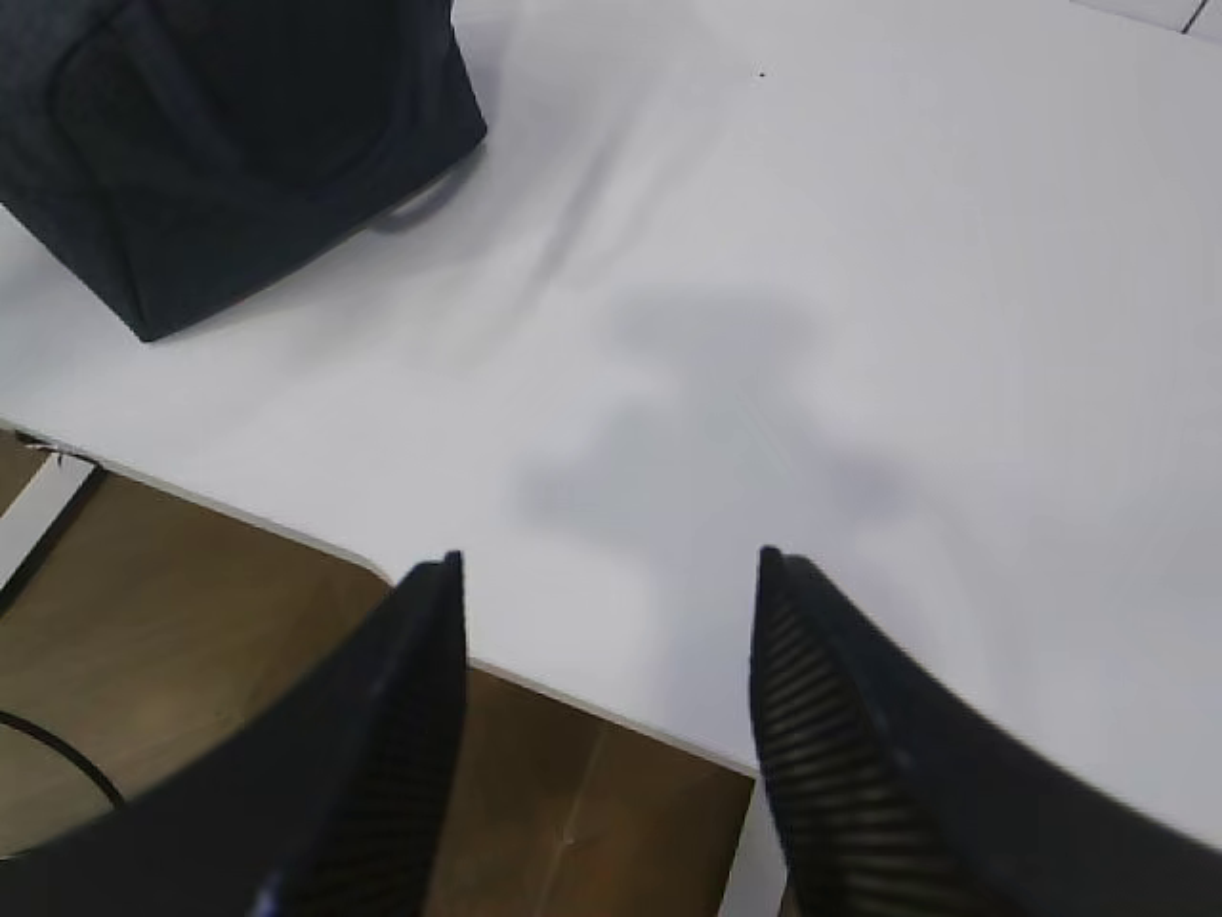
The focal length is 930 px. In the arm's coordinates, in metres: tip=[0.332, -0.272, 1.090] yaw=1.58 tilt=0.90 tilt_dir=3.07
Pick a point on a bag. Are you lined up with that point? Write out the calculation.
Bag: pixel (193, 144)
Spot straight below the gripper: (505, 874)
Offset right in the image: about -0.154 m
Offset up in the image: about 0.264 m
Image right, in the arm's axes = (cos(yaw), sin(yaw)) = (cos(1.58), sin(1.58)) = (-0.009, 1.000)
Image up, in the arm's axes = (-sin(yaw), cos(yaw)) = (-1.000, -0.009)
Move = offset right * image right + offset up * image up = -0.154 * (-0.009, 1.000) + 0.264 * (-1.000, -0.009) = (-0.263, -0.156) m
Goal = tip + move = (0.332, -0.272) + (-0.263, -0.156) = (0.069, -0.428) m
Length of the move = sqrt((-0.263)^2 + (-0.156)^2) = 0.306 m
Lined up (within 0.02 m)? 0.306 >= 0.02, so no
